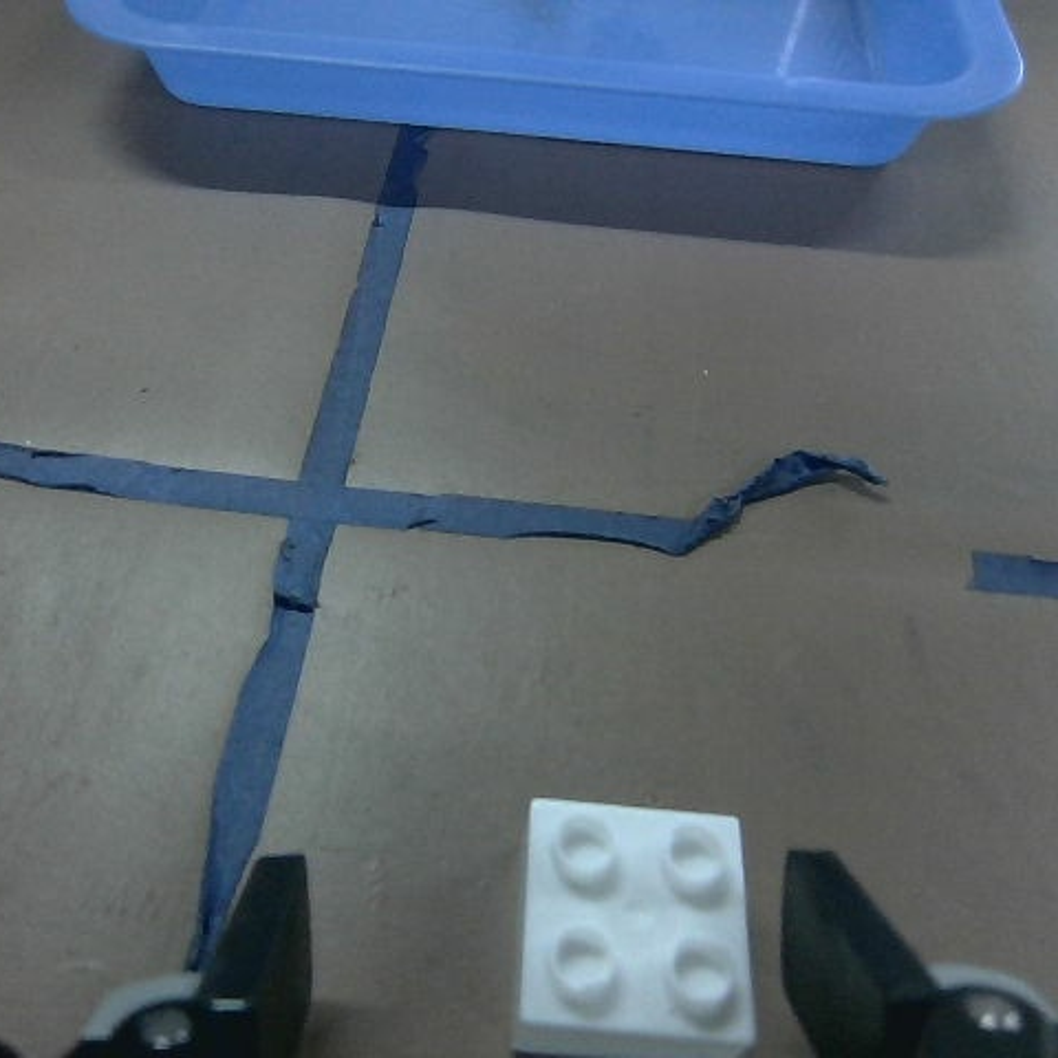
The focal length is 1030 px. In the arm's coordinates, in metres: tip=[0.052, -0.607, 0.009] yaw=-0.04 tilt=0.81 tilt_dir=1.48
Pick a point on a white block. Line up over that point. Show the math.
White block: pixel (635, 964)
Spot straight below the gripper: (542, 898)
Error right in the picture ≈ 0.012 m
Error up in the picture ≈ -0.014 m
Picture right, in the arm's axes = (cos(yaw), sin(yaw)) = (cos(-0.04), sin(-0.04)) = (0.999, -0.040)
Picture up, in the arm's axes = (-sin(yaw), cos(yaw)) = (0.040, 0.999)
Move = error right × picture right + error up × picture up = 0.012 × (0.999, -0.040) + (-0.014) × (0.040, 0.999) = (0.011, -0.014) m
Goal = tip + move = (0.052, -0.607) + (0.011, -0.014) = (0.063, -0.621) m
Length of the move = √(0.011² + (-0.014)²) = 0.018 m
Lined up to begin with (within 0.02 m)? 0.018 < 0.02, so yes
